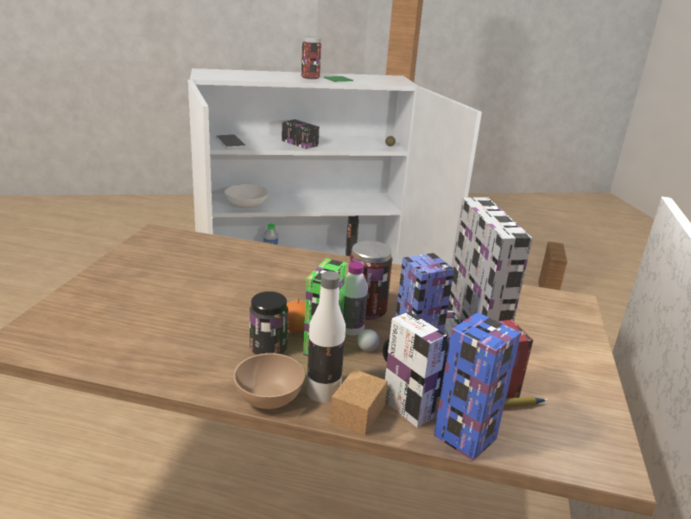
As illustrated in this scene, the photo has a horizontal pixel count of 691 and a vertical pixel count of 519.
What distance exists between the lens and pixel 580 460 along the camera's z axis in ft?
3.112

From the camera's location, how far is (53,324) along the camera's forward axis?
1189 mm

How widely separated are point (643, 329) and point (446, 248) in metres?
0.817

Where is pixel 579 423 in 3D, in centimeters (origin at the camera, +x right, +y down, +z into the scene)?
(39.9, 28.0, 102.8)

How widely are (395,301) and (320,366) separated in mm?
399

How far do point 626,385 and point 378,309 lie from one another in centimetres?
59.7

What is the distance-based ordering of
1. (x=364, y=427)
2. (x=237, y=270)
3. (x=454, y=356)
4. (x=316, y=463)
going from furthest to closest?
(x=316, y=463), (x=237, y=270), (x=364, y=427), (x=454, y=356)

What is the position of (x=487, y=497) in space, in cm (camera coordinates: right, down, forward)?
(40.0, 67.0, 169.4)

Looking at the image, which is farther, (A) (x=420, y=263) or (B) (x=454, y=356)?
(A) (x=420, y=263)

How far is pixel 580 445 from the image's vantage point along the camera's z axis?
0.980 m

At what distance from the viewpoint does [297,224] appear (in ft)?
8.097

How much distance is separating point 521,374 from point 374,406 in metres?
0.272

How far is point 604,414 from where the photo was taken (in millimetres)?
1052

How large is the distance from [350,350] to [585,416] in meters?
0.438

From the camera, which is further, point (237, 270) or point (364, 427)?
point (237, 270)

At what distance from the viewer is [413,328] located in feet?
3.121

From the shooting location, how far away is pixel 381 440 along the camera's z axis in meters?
0.959

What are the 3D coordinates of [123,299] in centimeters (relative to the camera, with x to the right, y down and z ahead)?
(-47.7, 8.6, 129.0)

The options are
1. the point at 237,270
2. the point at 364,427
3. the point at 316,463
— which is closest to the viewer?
the point at 364,427

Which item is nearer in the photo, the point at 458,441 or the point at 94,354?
the point at 458,441

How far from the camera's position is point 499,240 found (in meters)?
1.067

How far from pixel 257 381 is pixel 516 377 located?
453 millimetres

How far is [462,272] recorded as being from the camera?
4.066 feet
